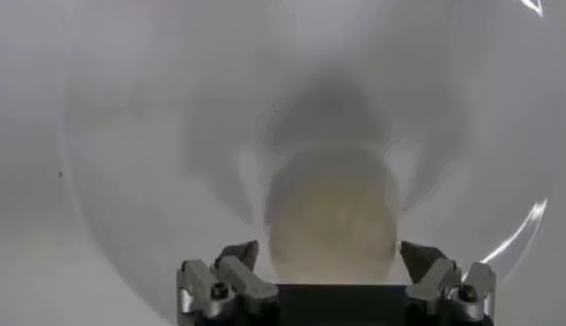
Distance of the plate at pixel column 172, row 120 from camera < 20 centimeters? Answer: no
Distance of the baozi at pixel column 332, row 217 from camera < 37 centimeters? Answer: yes
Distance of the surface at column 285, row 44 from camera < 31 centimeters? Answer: yes
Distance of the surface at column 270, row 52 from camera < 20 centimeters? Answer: no
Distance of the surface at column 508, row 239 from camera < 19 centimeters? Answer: no
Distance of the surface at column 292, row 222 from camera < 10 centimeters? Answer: no
